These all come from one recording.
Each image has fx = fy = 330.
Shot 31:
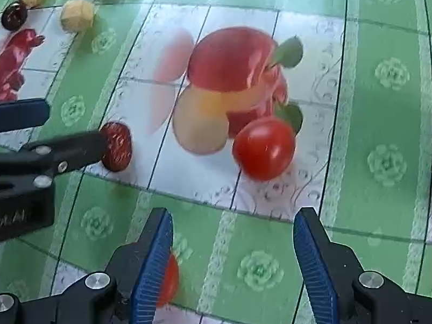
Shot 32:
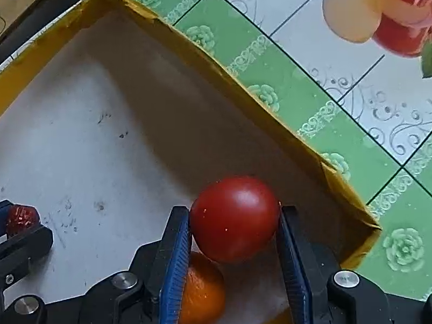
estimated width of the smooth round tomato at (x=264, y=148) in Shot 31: 1.2 inches.
